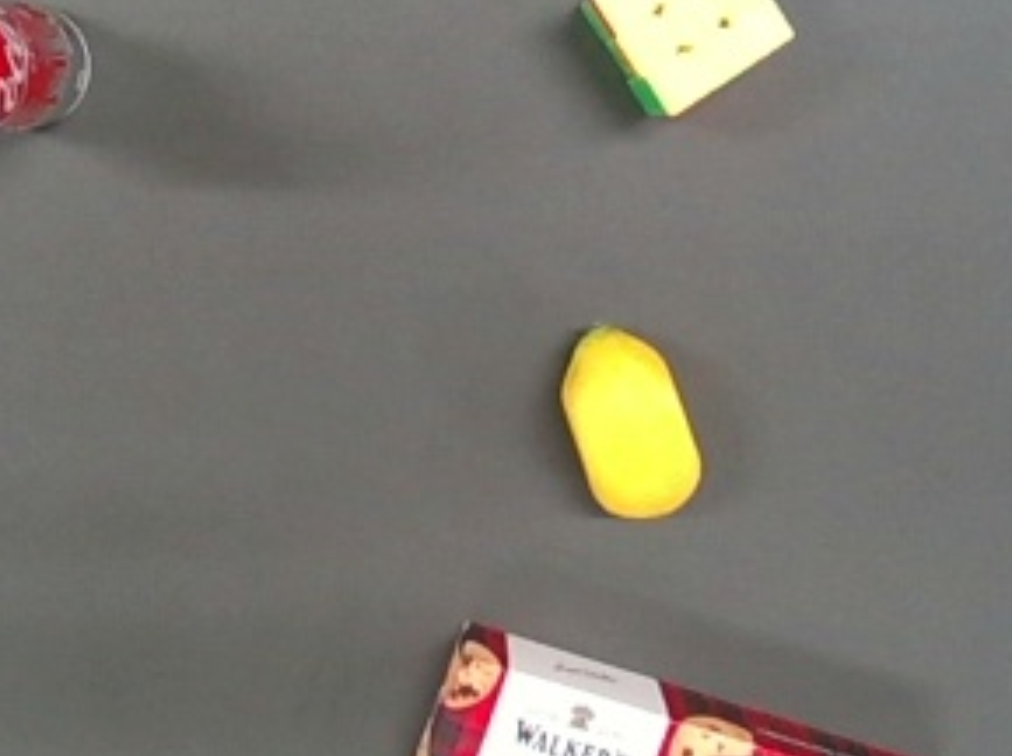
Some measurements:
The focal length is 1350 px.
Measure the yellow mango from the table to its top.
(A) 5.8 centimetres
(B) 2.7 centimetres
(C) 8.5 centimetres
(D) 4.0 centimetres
(A)
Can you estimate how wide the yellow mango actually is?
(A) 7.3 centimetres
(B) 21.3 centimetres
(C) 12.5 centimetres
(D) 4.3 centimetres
(D)
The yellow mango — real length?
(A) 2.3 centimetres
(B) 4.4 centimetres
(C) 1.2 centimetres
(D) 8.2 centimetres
(D)
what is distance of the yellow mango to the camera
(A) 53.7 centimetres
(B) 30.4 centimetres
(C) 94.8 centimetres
(A)
